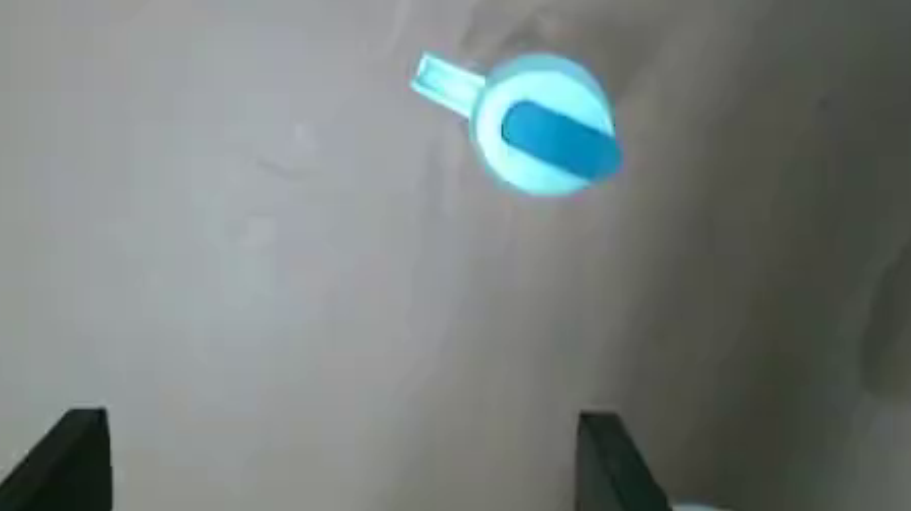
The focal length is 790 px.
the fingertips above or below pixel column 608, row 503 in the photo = above
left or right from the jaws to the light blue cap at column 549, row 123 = right
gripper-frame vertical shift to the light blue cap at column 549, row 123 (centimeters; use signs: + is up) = 5
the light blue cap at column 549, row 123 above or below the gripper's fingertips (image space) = above
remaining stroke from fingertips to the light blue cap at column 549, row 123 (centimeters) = 20
